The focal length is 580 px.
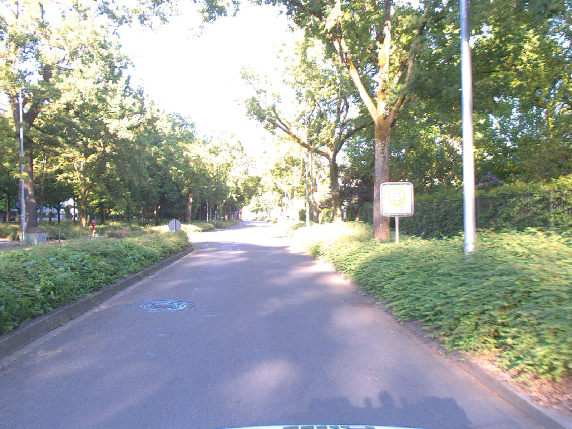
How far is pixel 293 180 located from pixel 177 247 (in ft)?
122

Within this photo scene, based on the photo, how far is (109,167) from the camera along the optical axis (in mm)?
51791

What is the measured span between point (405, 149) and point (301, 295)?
87.7 ft

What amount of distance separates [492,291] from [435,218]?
63.2ft

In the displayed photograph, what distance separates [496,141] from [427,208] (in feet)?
26.9

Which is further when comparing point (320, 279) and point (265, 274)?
point (265, 274)

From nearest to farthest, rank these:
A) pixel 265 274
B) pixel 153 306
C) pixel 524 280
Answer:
pixel 524 280, pixel 153 306, pixel 265 274

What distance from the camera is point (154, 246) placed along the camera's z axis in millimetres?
18243

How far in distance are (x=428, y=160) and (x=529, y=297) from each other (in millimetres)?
28291

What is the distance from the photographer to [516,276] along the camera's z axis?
19.3ft

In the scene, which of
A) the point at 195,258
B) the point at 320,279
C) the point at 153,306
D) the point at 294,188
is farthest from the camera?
the point at 294,188

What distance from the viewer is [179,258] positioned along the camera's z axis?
66.7 feet

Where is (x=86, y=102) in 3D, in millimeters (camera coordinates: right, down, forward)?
(-12457, -6659, 36313)

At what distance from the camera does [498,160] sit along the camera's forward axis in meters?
27.9

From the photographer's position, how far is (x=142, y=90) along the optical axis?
42.1 m

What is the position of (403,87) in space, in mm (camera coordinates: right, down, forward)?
(3193, -3314, 15657)

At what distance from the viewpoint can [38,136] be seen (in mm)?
40100

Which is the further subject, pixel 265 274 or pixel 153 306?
pixel 265 274

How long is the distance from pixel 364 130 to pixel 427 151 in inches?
318

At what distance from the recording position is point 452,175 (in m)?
31.2

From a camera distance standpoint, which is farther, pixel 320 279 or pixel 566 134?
pixel 566 134

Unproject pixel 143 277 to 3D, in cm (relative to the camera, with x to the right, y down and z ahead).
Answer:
(-339, 144, 1388)

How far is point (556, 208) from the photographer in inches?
587
